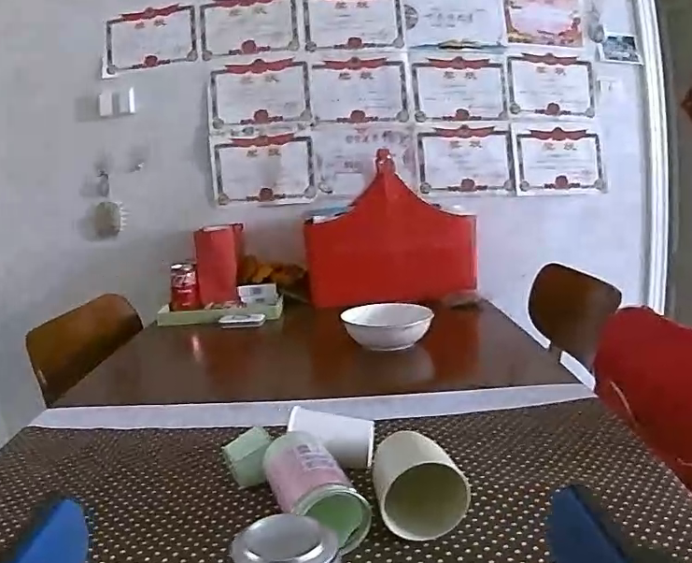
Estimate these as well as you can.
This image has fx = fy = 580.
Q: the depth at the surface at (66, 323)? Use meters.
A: 1.139 meters.
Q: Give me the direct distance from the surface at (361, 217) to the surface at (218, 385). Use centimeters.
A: 61.7 centimeters.
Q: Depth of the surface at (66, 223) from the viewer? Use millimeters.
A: 1558 millimeters.
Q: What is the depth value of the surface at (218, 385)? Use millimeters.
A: 902 millimeters.
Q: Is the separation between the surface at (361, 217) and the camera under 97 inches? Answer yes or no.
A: Yes.
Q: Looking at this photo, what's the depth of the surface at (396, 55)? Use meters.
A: 1.500 meters.
